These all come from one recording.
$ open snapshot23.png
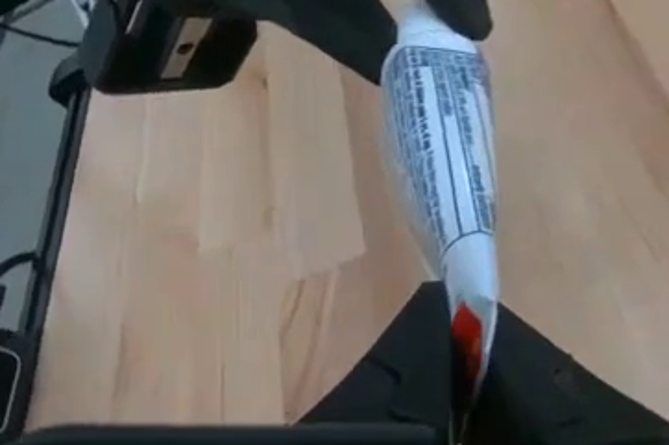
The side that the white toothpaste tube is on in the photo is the right.
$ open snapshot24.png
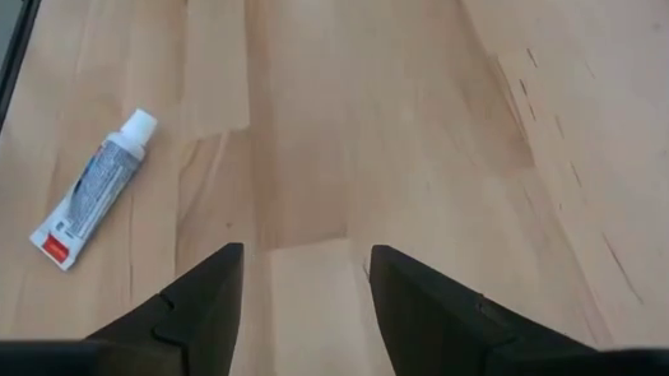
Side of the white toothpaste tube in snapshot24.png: left.
